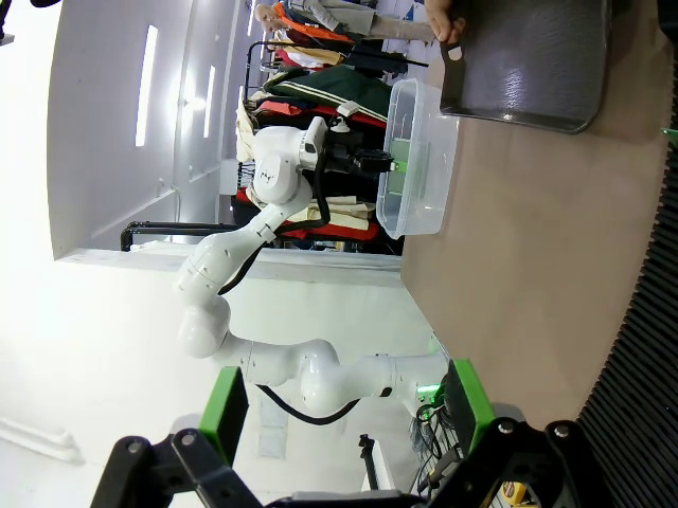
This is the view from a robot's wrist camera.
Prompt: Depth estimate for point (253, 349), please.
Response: 0.92 m.

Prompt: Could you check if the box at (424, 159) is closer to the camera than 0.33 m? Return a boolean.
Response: False

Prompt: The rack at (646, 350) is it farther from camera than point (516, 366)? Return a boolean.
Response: False

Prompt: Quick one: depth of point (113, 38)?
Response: 2.04 m.

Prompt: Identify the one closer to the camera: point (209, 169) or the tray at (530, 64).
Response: The tray at (530, 64).

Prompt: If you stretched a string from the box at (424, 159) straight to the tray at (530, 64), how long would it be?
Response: 0.31 m.

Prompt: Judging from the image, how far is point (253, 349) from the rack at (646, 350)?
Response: 0.83 m.

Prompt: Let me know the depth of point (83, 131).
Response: 1.97 m.

